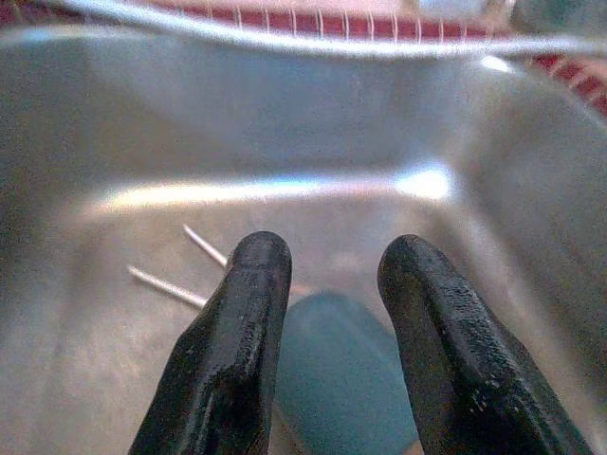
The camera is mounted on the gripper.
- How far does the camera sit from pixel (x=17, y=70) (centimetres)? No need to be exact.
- About 21 centimetres from the camera.
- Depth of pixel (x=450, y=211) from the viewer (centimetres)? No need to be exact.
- About 35 centimetres from the camera.
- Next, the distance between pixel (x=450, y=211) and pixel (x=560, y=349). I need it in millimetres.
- Looks like 135 millimetres.
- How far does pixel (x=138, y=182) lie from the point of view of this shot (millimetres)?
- I'd say 293 millimetres.
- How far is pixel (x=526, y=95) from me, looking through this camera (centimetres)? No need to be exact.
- It's about 28 centimetres away.
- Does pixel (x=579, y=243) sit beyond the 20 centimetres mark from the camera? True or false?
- True
